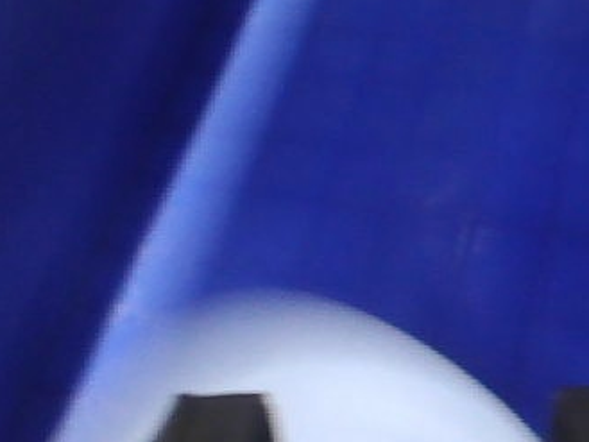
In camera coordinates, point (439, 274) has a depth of 33.4 centimeters.
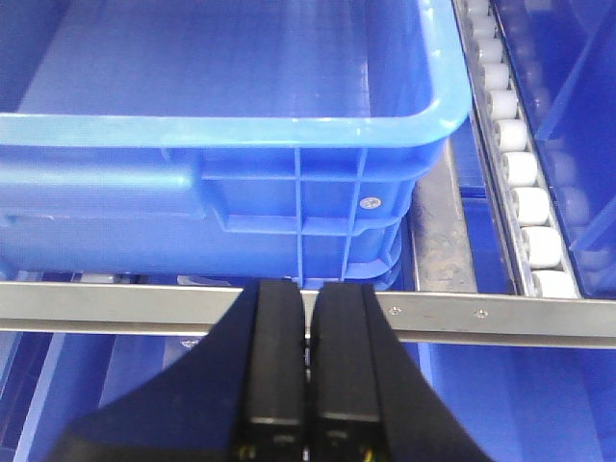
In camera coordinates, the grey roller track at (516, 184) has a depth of 38.2 centimeters.
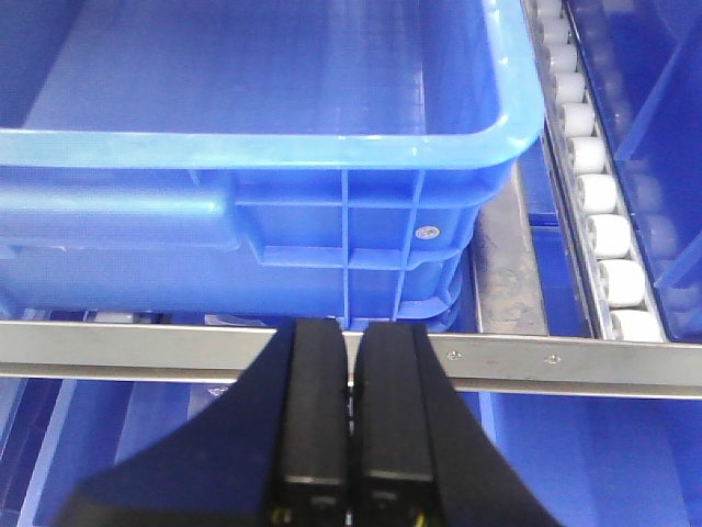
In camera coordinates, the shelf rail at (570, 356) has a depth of 31.2 centimeters.
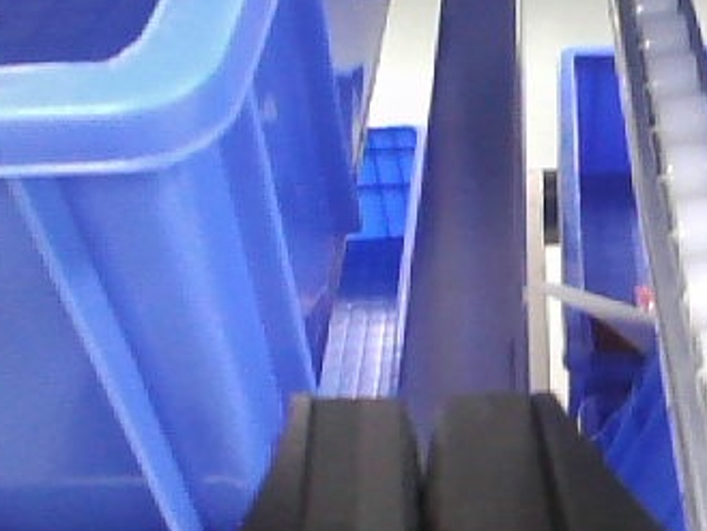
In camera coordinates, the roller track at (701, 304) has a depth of 38.1 centimeters.
